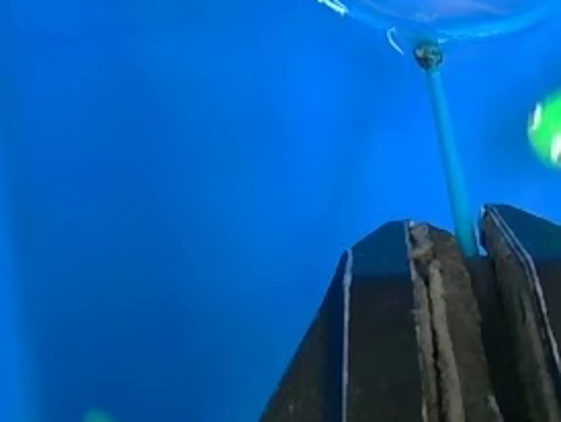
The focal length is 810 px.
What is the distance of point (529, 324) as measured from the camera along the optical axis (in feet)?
0.22

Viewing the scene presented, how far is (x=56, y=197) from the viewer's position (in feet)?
0.52

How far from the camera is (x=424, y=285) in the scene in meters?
0.07

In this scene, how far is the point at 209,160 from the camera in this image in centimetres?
16.2

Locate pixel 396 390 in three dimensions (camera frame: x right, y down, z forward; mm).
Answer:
(9, 14, 63)

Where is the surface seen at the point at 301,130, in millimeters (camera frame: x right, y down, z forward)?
(5, -17, 164)

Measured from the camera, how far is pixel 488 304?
2.95 inches

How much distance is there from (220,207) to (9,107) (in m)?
0.05

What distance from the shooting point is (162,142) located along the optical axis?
163 millimetres

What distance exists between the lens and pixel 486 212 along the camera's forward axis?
3.36 inches

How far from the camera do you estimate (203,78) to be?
0.553 feet

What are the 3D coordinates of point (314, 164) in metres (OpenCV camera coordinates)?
(0.007, -0.009, 0.162)

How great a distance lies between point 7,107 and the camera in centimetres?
16.4
